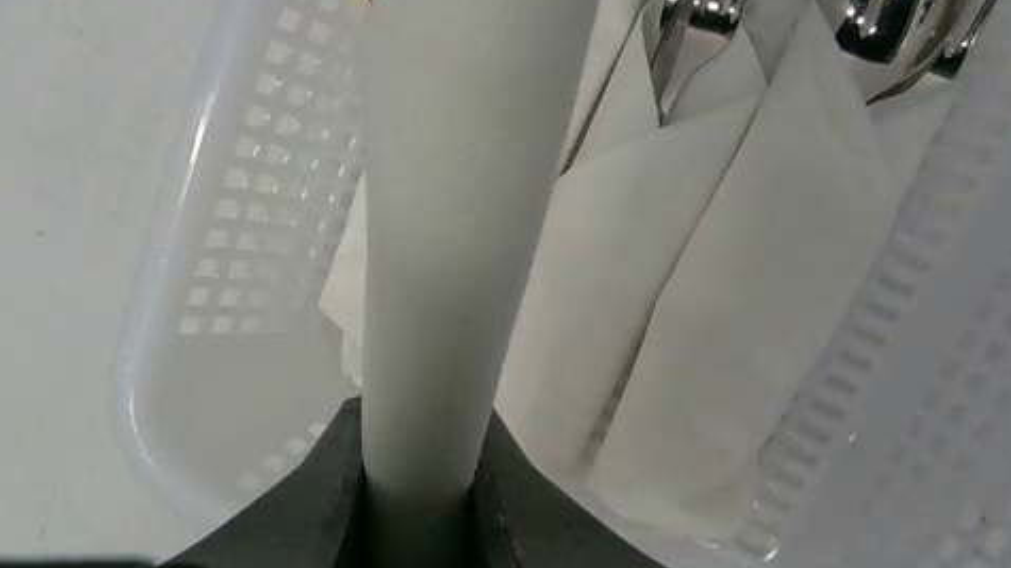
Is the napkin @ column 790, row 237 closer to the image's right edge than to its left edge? yes
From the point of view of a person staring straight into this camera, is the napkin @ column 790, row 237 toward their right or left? left
